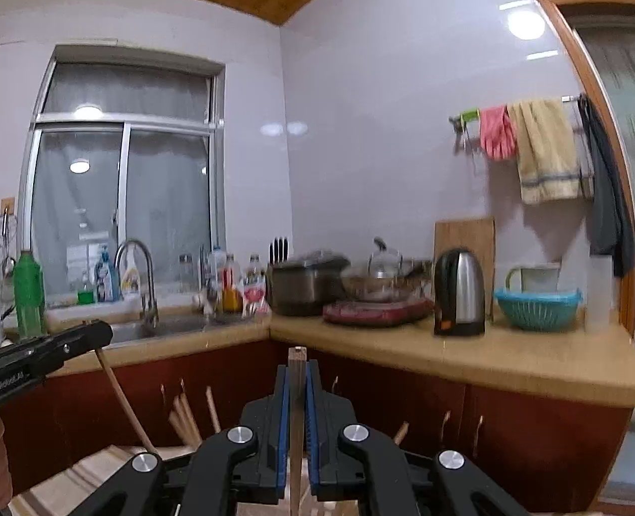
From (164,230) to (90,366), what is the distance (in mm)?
1006

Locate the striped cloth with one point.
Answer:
(58, 480)

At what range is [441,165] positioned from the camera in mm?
1153

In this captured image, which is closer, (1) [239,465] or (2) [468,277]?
(1) [239,465]

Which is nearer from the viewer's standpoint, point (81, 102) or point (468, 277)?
point (468, 277)

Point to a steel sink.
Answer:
(164, 327)

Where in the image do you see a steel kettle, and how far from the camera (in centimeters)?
[460, 292], 71.7 centimeters

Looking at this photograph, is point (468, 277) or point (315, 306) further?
point (315, 306)

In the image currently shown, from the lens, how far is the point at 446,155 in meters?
1.136

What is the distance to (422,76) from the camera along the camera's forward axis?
1168 mm

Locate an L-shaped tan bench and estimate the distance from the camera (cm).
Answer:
[495,355], 56.0 cm

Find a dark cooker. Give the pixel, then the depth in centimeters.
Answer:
[307,284], 115.3 centimeters

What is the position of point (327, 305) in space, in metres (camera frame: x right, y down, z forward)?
(0.036, 0.168, 1.076)

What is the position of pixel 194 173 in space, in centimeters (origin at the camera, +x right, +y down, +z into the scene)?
(-70.6, -51.2, 166.0)

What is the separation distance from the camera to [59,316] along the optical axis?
96.5cm

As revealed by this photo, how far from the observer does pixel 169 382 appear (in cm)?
79.6

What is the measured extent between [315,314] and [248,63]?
5.601 feet

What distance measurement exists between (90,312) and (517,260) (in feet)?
5.707

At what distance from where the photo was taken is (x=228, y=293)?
137.2 centimetres

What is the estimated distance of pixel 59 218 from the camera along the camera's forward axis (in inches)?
44.05

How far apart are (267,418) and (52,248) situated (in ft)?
5.304

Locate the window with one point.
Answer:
(124, 179)

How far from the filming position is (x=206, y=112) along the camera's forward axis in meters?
1.736
